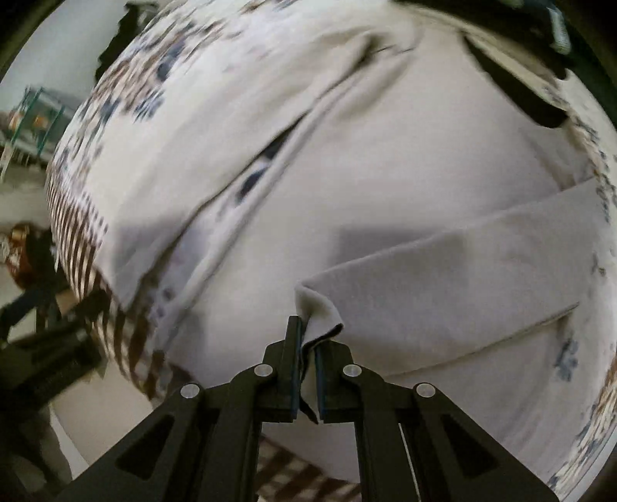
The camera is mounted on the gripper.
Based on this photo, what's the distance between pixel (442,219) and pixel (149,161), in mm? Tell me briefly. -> Going straight from pixel (442,219) to pixel (149,161) covers 355 mm.
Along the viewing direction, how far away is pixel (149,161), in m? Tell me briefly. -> Seen from the camera, pixel (149,161) lies at a depth of 0.252 m.
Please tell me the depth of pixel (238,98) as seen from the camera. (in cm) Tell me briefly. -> From where the picture was taken, pixel (238,98) is about 24.3 cm away.
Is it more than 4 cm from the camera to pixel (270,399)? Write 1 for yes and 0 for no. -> 1
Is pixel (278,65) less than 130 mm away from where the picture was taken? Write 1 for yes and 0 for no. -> 0
